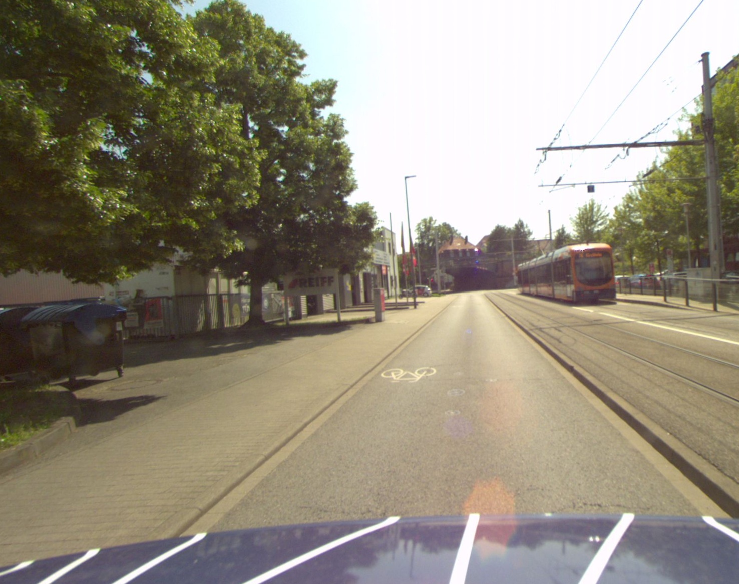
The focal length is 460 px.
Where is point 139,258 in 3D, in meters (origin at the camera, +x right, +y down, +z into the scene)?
(-3.34, -0.53, 8.05)

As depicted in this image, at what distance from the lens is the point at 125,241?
7382 mm

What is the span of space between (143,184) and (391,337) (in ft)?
28.4

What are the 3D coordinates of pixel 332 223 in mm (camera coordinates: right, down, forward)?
(-1135, -2608, 18131)

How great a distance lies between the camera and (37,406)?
7.71m

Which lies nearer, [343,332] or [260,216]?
[343,332]

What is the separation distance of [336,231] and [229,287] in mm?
6466

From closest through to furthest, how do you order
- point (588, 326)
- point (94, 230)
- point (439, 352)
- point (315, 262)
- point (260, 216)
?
point (94, 230) < point (439, 352) < point (588, 326) < point (315, 262) < point (260, 216)

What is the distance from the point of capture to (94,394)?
9321 mm

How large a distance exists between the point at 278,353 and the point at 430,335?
202 inches

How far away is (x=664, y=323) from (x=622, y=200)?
26.9 meters

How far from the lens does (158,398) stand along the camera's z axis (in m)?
8.19

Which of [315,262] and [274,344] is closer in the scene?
[274,344]

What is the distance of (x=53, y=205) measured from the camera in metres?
5.63

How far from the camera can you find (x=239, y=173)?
29.0 ft

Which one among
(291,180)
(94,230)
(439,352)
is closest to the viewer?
(94,230)

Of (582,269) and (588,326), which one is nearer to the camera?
(588,326)

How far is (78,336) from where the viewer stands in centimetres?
927

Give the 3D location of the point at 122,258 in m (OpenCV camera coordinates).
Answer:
(-3.57, -0.52, 8.01)

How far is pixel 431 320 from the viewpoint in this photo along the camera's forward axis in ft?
68.3

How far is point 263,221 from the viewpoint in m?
18.8

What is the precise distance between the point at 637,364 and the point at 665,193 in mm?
23767

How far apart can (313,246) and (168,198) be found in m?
10.0
